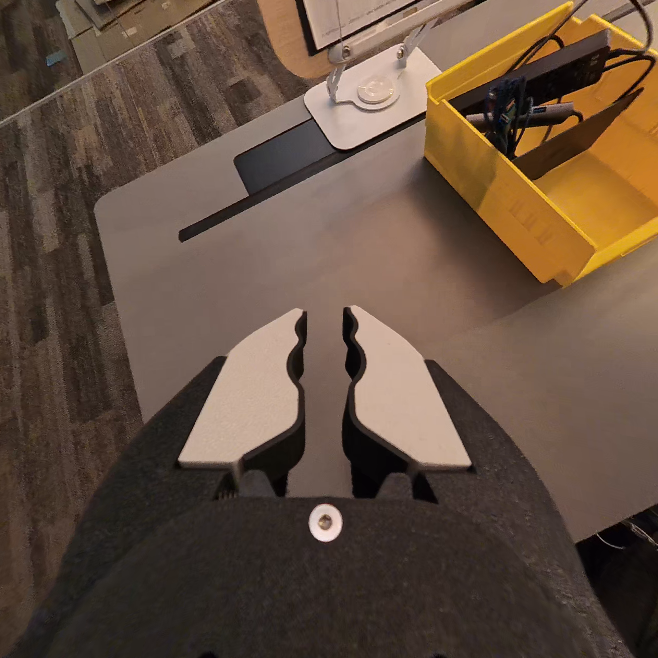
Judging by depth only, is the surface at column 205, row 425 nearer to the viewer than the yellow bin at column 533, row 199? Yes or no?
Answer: Yes.
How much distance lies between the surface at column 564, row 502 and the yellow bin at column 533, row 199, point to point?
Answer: Roughly 0.322 m.
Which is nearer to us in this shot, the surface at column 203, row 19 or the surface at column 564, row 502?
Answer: The surface at column 564, row 502.
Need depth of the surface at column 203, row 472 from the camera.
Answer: Roughly 0.061 m.
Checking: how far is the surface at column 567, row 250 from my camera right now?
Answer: Roughly 0.290 m.
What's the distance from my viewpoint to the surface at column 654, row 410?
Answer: Roughly 0.303 m.
